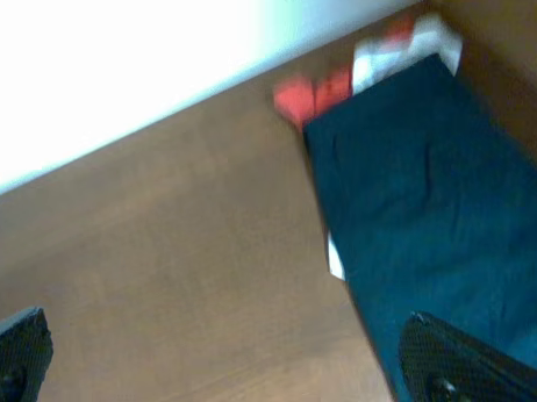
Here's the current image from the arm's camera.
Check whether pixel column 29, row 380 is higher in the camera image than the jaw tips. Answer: no
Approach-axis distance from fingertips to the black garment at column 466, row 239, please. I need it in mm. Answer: 303
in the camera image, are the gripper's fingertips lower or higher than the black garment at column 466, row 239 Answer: lower
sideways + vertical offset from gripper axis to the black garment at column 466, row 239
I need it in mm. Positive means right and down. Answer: [280, 161]
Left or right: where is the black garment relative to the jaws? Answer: right
